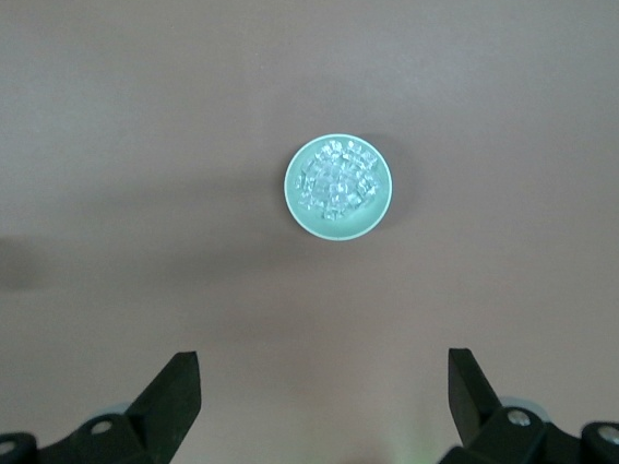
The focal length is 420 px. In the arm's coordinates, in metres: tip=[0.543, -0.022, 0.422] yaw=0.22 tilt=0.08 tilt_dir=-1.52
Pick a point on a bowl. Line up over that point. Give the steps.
Bowl: pixel (340, 187)
Spot straight below the gripper: (344, 191)
Error right in the picture ≈ -0.006 m
Error up in the picture ≈ 0.005 m
Picture right, in the arm's axes = (cos(yaw), sin(yaw)) = (cos(0.22), sin(0.22)) = (0.976, 0.218)
Picture up, in the arm's axes = (-sin(yaw), cos(yaw)) = (-0.218, 0.976)
Move = error right × picture right + error up × picture up = -0.006 × (0.976, 0.218) + 0.005 × (-0.218, 0.976) = (-0.007, 0.004) m
Goal = tip + move = (0.543, -0.022) + (-0.007, 0.004) = (0.536, -0.018) m
Distance to move = √((-0.007)² + 0.004²) = 0.008 m
Lined up before moving (within 0.02 m)? 0.008 < 0.02, so yes
